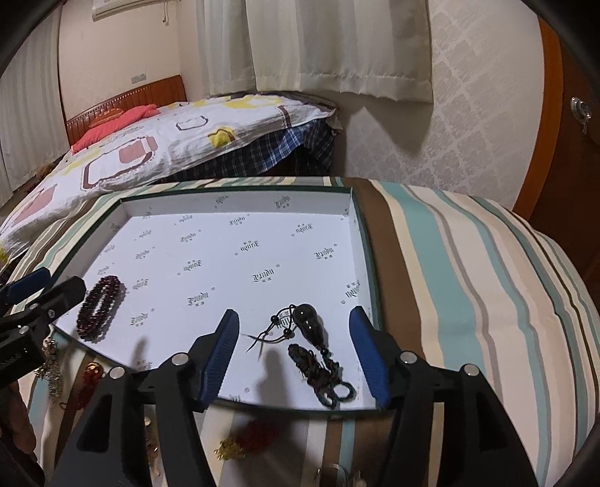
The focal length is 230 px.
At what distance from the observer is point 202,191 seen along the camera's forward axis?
255mm

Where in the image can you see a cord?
(309, 325)

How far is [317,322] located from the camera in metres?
0.15

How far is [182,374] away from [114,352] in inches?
5.41

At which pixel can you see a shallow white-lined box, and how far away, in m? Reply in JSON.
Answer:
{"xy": [360, 239], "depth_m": 0.189}

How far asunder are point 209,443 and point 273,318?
10.1 cm

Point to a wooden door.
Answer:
(574,112)

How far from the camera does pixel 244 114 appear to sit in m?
0.67

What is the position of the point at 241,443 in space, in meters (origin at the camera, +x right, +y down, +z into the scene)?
(-0.029, 0.106, 0.096)

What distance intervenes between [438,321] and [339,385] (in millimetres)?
94

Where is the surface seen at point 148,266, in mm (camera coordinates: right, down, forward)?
(-153, 10, 209)

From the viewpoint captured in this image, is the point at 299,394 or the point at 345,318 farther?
the point at 345,318

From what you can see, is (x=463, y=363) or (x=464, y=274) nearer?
(x=463, y=363)

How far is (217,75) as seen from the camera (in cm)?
100.3

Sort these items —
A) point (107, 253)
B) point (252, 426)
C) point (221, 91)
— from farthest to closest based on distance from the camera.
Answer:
point (221, 91) → point (107, 253) → point (252, 426)

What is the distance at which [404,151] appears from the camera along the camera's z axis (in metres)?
0.65

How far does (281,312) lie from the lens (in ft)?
0.54

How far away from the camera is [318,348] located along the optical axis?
0.460 feet

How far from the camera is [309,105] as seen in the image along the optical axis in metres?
0.74

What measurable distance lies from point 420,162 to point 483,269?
1.935 ft

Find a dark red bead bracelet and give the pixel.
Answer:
(100, 301)
